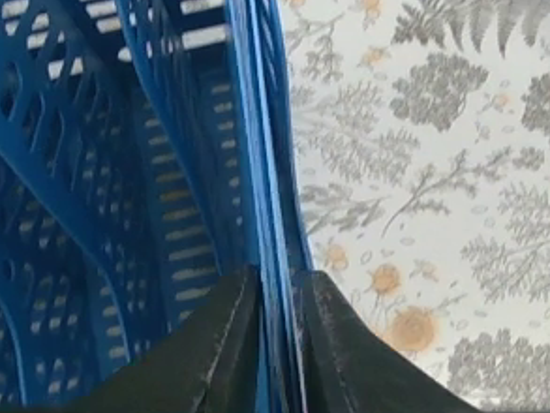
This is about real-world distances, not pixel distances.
Question: Can you measure the spot at pixel (83,8) to the spot at pixel (335,229)?
Answer: 0.223 m

Question: Distance of the spot at pixel (335,229) from the lens?
Answer: 0.518 m

Question: What's the camera's distance to the spot at pixel (55,256)?
Answer: 0.471 m

